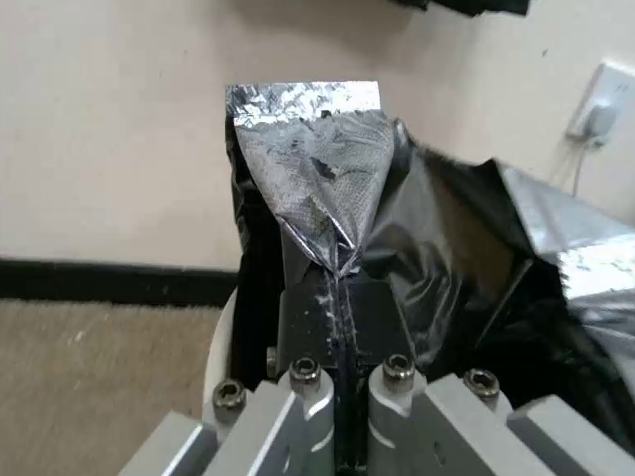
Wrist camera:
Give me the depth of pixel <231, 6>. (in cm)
Estimated at 44.9 centimeters.
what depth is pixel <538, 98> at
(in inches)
That's 24.5 inches.
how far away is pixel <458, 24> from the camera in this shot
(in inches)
That's 21.1 inches.
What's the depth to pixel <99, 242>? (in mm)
It's 531 millimeters away.
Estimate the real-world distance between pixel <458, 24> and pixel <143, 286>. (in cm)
52.1 centimeters
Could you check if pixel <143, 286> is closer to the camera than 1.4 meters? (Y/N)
Y
